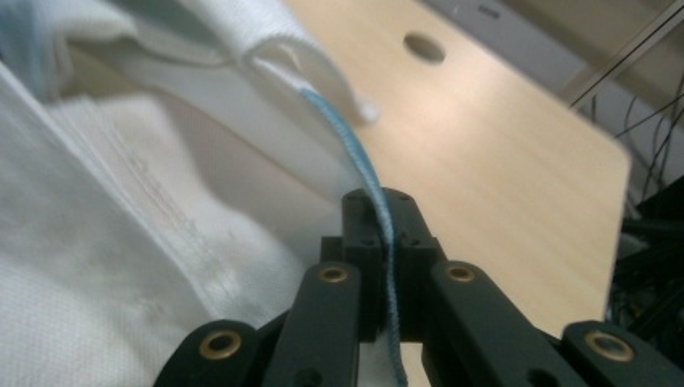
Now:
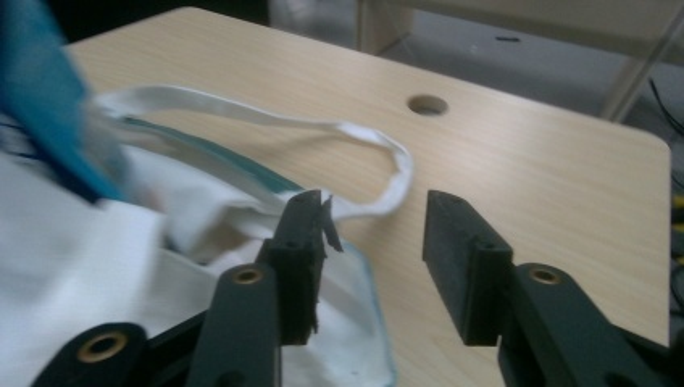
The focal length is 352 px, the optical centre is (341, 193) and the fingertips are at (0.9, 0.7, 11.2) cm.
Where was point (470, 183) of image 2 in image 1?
[448, 143]
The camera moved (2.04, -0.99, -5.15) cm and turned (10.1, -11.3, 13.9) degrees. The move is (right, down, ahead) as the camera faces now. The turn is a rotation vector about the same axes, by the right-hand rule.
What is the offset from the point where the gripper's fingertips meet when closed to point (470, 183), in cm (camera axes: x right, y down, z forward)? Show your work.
Same point in image 1: (448, 143)
Lens distortion: small
Corrected for the turn = (448, 143) rotated by (-10.1, 11.3, -13.9) degrees = (518, 169)
Disparity in x = 518 - 470 = 48 px
Pixels from centre = 518 - 341 = 177 px
Depth = (focal length * move right - pixels from centre * move ahead) / disparity = (352 * 2.04 - 177 * (-5.15)) / 48 = (718.08 - (-911.55)) / 48 = 1629.63 / 48 = 34.0 cm
Right of the camera = (x - centre x) * depth / focal length = (470 - 341) * 34.0 / 352 = 12.5 cm
Down from the camera = (y - centre y) * depth / focal length = (183 - 193) * 34.0 / 352 = -1.0 cm
Offset = (right, down, depth) - fingertips = (12.5, -1.0, 34.0) - (0.9, 0.7, 11.2) = (11.6, -1.7, 22.8) cm
Would the fingertips close on that exact spot? no
